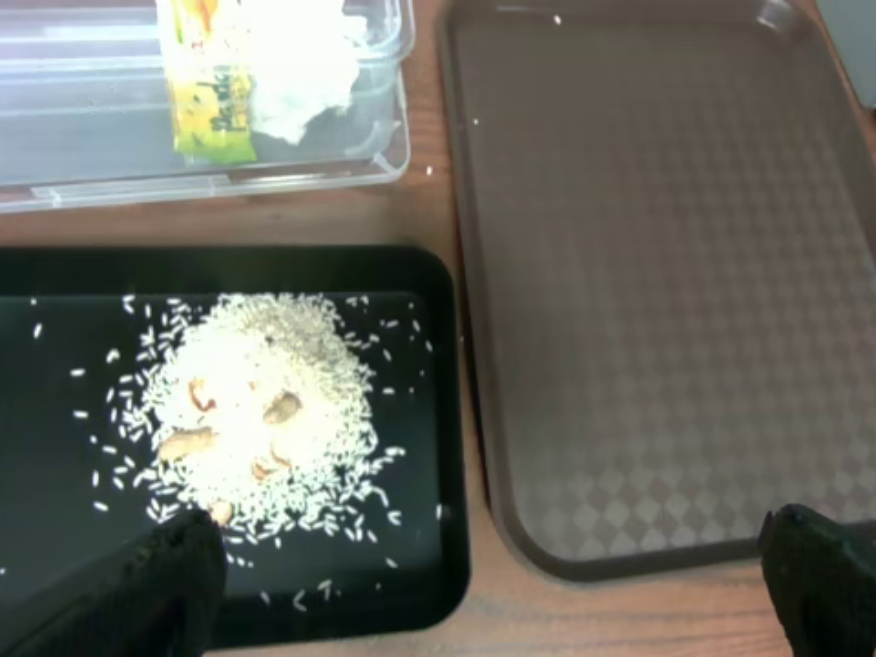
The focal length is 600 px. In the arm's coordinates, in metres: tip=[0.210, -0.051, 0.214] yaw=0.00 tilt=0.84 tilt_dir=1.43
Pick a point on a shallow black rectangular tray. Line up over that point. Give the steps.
Shallow black rectangular tray: pixel (0, 457)
Where the gripper would land: (417, 552)
Error right in the image ~ -0.205 m
Error up in the image ~ 0.041 m
Image right, in the arm's axes = (cos(yaw), sin(yaw)) = (cos(0.00), sin(0.00)) = (1.000, 0.000)
Image up, in the arm's axes = (-sin(yaw), cos(yaw)) = (0.000, 1.000)
Move = error right * image right + error up * image up = -0.205 * (1.000, 0.000) + 0.041 * (0.000, 1.000) = (-0.205, 0.041) m
Target = tip + move = (0.210, -0.051) + (-0.205, 0.041) = (0.005, -0.010) m
Length of the move = sqrt((-0.205)**2 + 0.041**2) = 0.209 m
Already lined up (within 0.02 m)? 0.209 >= 0.02, so no
